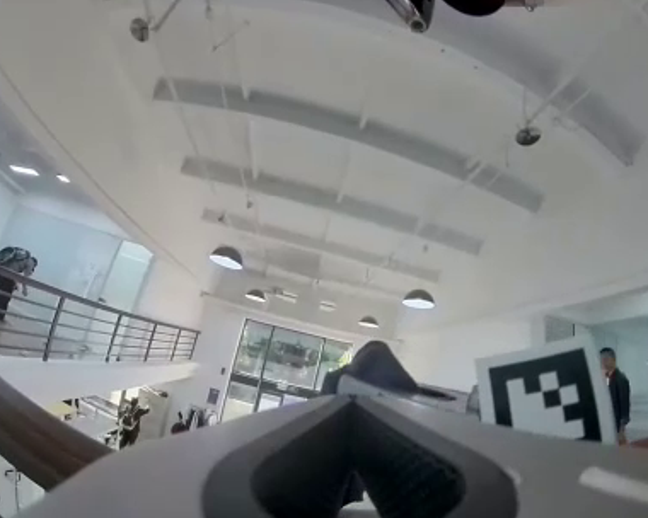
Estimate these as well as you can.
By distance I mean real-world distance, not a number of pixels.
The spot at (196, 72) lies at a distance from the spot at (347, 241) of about 3.58 m.
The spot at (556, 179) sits 2.37 m from the camera.
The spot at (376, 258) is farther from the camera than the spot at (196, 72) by 2.62 m.
